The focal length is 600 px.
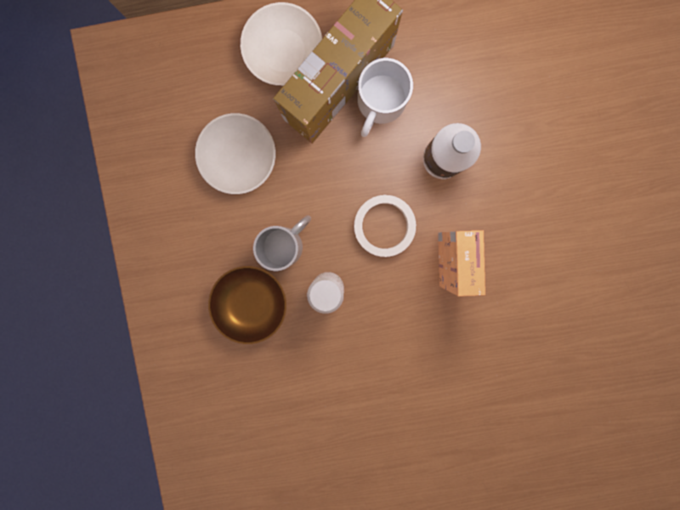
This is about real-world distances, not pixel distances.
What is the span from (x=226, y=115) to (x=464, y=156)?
1.278ft

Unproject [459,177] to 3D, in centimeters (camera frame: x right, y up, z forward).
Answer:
(19.9, 13.0, 100.0)

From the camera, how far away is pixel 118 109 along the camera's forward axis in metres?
1.001

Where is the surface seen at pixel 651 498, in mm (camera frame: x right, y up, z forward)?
(527, -412, 1013)

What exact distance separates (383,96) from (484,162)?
201 mm

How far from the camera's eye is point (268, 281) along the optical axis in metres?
0.994

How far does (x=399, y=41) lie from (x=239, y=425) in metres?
0.699

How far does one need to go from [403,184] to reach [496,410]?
41.3 cm

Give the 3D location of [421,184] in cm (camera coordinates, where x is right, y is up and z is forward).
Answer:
(13.6, 11.7, 100.1)

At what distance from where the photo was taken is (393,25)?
2.810 ft

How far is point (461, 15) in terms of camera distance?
3.253 ft

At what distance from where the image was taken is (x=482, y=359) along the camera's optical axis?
3.309 ft

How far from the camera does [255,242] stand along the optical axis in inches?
35.68

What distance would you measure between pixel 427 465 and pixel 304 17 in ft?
2.524

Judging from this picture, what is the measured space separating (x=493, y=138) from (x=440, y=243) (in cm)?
19.9

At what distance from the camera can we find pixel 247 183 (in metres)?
0.991

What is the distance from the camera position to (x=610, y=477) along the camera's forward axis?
1013 millimetres

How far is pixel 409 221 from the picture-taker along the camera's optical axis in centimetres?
97.9
